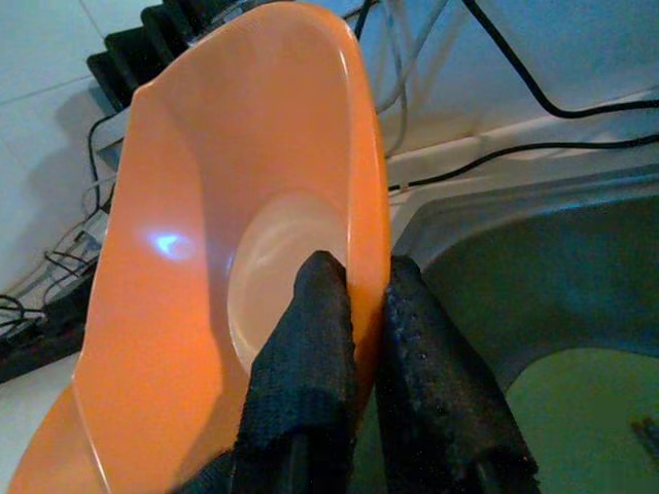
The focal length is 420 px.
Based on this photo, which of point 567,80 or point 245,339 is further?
point 567,80

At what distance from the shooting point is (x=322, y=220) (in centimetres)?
17.3

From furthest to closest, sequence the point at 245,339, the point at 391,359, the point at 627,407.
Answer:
the point at 627,407
the point at 245,339
the point at 391,359

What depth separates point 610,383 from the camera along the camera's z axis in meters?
0.340

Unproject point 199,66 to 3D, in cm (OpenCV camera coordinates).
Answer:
(-6.0, -8.3, 19.0)

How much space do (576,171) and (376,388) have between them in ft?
1.129

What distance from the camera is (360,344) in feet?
0.247

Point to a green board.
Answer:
(578, 413)

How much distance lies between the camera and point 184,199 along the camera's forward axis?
233 millimetres

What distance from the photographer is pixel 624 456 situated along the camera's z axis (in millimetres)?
298

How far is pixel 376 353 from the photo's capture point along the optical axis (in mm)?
76

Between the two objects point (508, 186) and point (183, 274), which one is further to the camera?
point (508, 186)

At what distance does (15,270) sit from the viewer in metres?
0.683

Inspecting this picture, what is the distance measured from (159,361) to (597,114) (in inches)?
14.96

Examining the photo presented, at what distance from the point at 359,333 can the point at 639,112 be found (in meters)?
0.369

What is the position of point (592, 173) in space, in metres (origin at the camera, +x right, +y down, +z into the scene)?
(0.214, -0.057, 0.328)

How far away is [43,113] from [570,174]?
2.730 feet

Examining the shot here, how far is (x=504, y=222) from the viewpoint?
0.341 m
